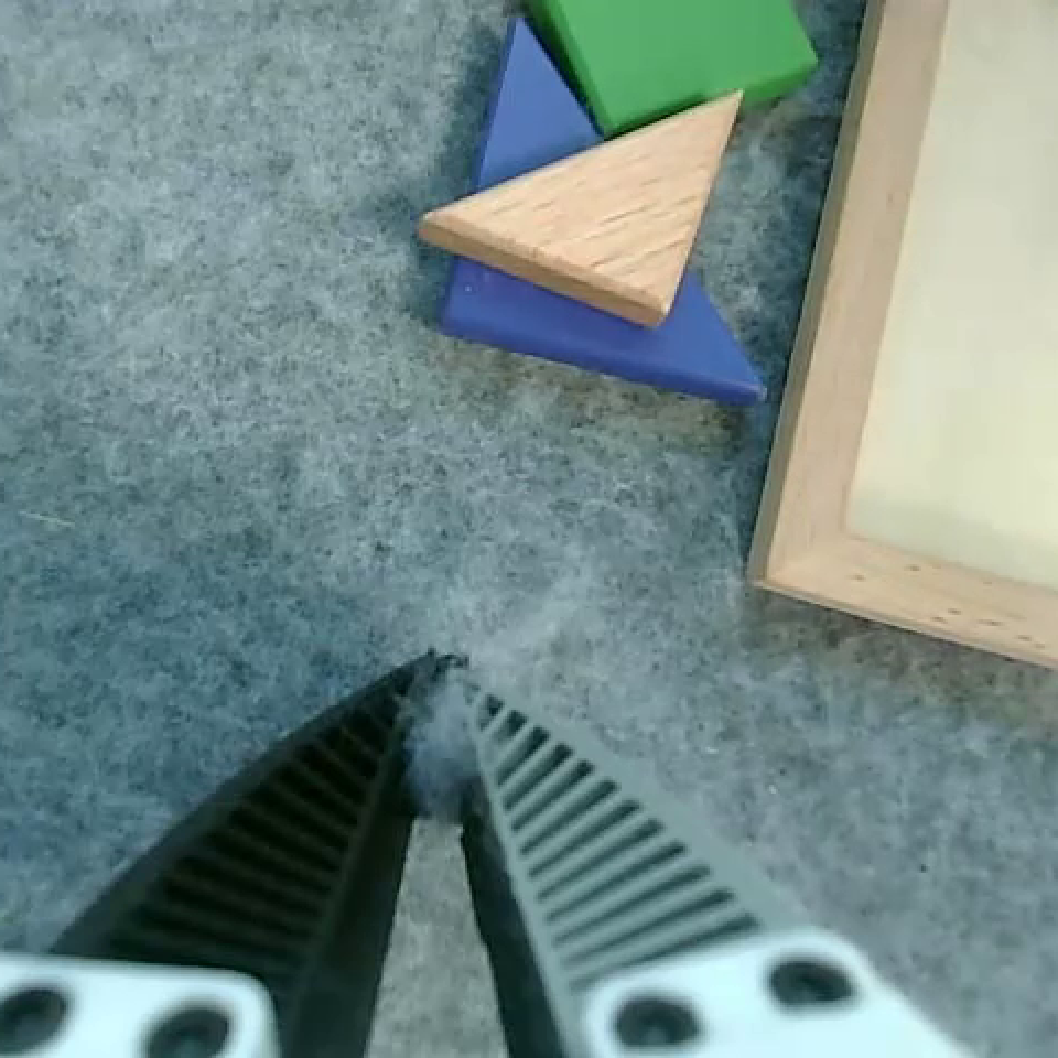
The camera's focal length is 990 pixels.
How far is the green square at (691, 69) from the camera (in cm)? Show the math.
Real span ≈ 3.8 cm
Endpoints: (563, 69), (814, 69)
Span in the image = 814 - 563 = 251 px
Distance from the camera = focal length · real span / span in the image = 990 · 3.8 / 251 = 15.0 cm
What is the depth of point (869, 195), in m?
0.146
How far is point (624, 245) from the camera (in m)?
0.132
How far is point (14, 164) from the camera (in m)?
0.144
